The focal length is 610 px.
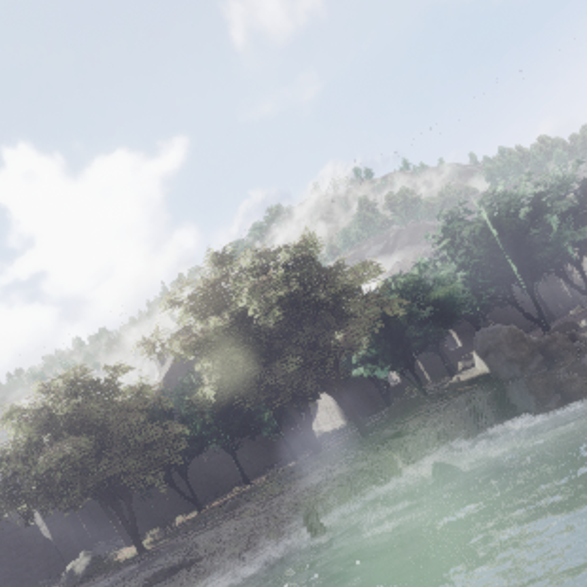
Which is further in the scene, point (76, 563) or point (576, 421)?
point (76, 563)

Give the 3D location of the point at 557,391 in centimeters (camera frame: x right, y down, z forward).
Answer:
(1257, 489, 2915)

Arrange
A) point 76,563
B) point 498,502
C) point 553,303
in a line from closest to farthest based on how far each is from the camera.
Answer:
point 498,502
point 76,563
point 553,303

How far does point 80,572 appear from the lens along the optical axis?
80.0ft

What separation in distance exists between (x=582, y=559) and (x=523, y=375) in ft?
78.7

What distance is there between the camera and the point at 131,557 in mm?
23415

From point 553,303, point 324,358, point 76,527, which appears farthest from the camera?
point 553,303

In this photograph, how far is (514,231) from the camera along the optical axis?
1775 inches

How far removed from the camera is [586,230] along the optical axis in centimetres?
4376

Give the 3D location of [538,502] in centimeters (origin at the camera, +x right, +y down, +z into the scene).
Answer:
(624, 541, 1502)

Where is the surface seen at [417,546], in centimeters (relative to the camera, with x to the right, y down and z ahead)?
(333, 686, 1550)

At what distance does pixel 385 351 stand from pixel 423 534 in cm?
2119

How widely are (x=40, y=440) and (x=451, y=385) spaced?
25.1m

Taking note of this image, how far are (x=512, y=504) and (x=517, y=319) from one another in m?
50.6

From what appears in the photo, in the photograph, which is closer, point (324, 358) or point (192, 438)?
point (324, 358)

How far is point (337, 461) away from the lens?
27.6 meters

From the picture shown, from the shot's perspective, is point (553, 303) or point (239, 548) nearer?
point (239, 548)

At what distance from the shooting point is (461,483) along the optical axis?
64.1ft

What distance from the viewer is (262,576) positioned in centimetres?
1706

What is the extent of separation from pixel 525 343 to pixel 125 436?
22572 mm

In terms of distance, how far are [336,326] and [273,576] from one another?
1641cm

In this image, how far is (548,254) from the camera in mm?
44414

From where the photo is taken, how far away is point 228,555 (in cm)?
1947
